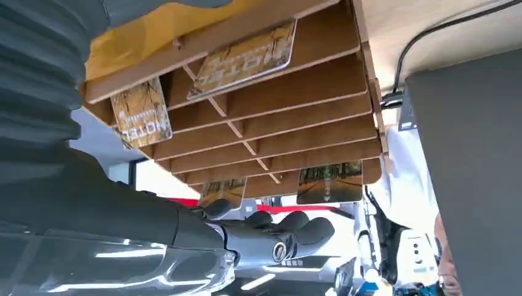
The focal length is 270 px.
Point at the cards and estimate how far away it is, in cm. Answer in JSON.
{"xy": [242, 60], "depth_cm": 12.9}
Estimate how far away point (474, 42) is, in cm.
28.0
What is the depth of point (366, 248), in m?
1.854
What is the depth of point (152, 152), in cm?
25.6
